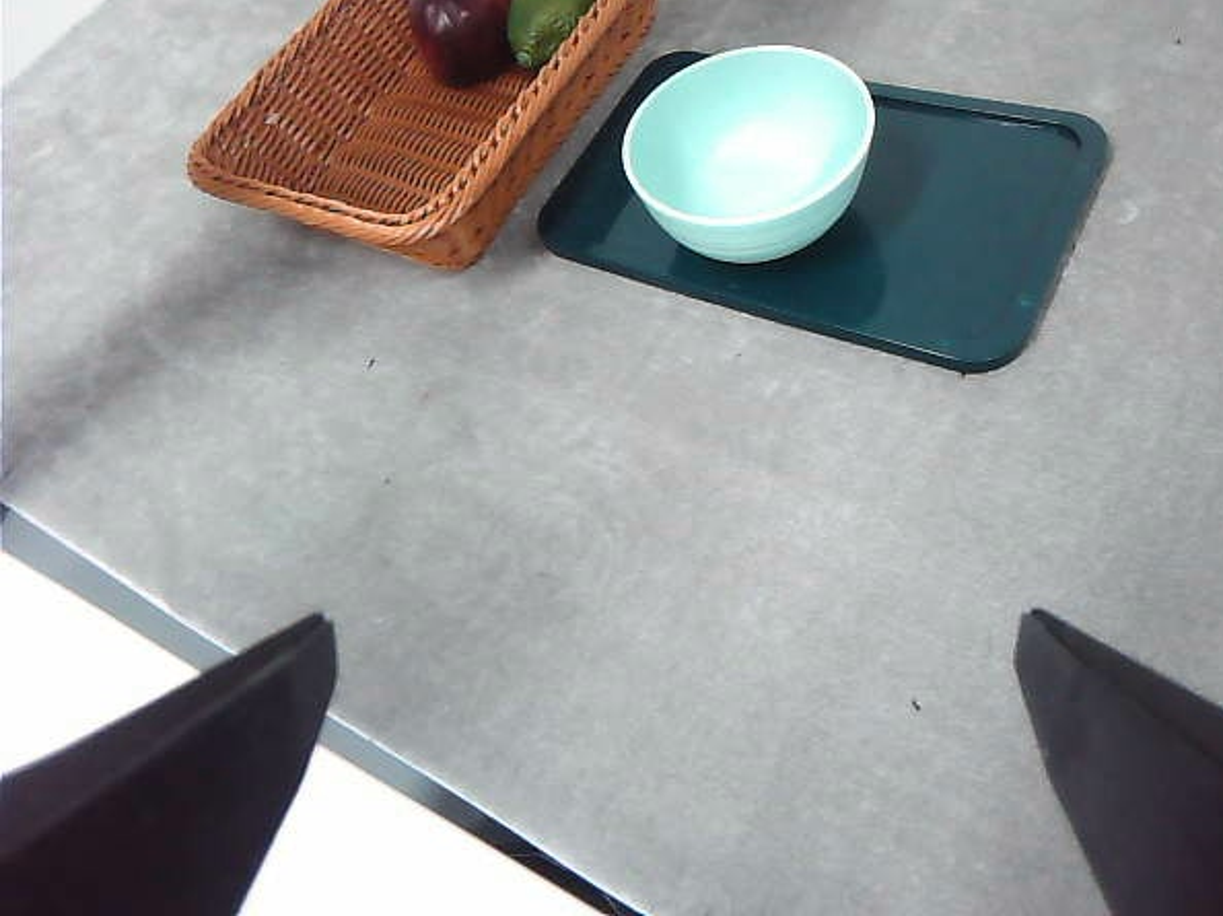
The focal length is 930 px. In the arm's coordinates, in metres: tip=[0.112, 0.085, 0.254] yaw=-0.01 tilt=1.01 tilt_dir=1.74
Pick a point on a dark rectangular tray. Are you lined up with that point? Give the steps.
Dark rectangular tray: at (939, 266)
Where the gripper would land, going straight down: (865, 908)
Gap right in the picture: about 0.065 m
Gap up in the picture: about 0.270 m
Picture right, in the arm's axes = (cos(yaw), sin(yaw)) = (cos(-0.01), sin(-0.01)) = (1.000, -0.010)
Picture up, in the arm's axes = (-sin(yaw), cos(yaw)) = (0.010, 1.000)
Move = gap right * picture right + gap up * picture up = 0.065 * (1.000, -0.010) + 0.270 * (0.010, 1.000) = (0.068, 0.269) m
Target = tip + move = (0.112, 0.085) + (0.068, 0.269) = (0.180, 0.354) m
Distance to move = sqrt(0.068^2 + 0.269^2) = 0.277 m
Lined up (within 0.02 m)? 0.277 >= 0.02, so no
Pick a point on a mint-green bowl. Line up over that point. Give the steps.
Mint-green bowl: at (748, 149)
Where the gripper would land, going straight down: (865, 908)
Gap right in the picture: about -0.020 m
Gap up in the picture: about 0.354 m
Picture right, in the arm's axes = (cos(yaw), sin(yaw)) = (cos(-0.01), sin(-0.01)) = (1.000, -0.010)
Picture up, in the arm's axes = (-sin(yaw), cos(yaw)) = (0.010, 1.000)
Move = gap right * picture right + gap up * picture up = -0.020 * (1.000, -0.010) + 0.354 * (0.010, 1.000) = (-0.016, 0.354) m
Target = tip + move = (0.112, 0.085) + (-0.016, 0.354) = (0.096, 0.439) m
Distance to move = sqrt((-0.016)^2 + 0.354^2) = 0.354 m
Lined up before the move (within 0.02 m)? 0.354 >= 0.02, so no
